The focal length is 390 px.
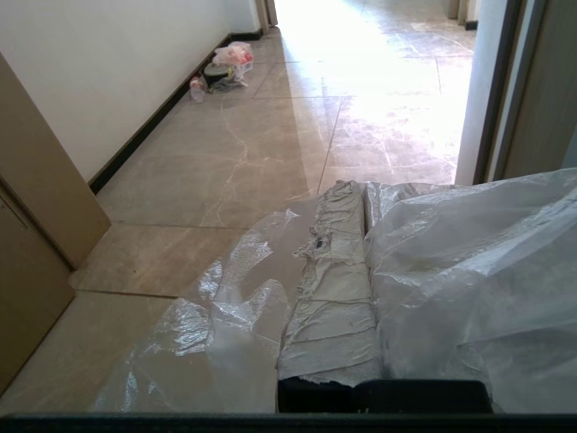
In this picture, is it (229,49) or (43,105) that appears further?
(229,49)

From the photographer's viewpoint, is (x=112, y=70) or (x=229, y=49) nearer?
(x=112, y=70)

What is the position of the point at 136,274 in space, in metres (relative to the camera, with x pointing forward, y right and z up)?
(1.065, -0.396, -0.152)

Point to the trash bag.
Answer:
(512, 259)

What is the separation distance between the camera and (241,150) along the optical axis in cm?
144.6

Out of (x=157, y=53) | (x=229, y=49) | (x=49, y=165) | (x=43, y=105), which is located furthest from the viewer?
(x=229, y=49)

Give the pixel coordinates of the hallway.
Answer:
[302, 120]

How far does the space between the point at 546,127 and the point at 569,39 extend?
0.113 metres

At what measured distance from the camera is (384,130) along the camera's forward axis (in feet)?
4.612

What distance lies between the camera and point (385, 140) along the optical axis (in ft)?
4.451

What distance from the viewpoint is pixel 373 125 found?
4.741ft

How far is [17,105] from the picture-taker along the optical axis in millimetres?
935

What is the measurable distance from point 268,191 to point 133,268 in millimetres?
442

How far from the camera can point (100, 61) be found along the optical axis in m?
1.396

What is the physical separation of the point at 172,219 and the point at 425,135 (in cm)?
89.5

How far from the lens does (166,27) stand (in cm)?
176.1

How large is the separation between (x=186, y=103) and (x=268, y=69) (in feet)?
1.506

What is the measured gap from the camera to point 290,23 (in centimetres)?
251.8

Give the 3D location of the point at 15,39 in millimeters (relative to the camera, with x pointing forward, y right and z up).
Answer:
(1111, -722, 470)
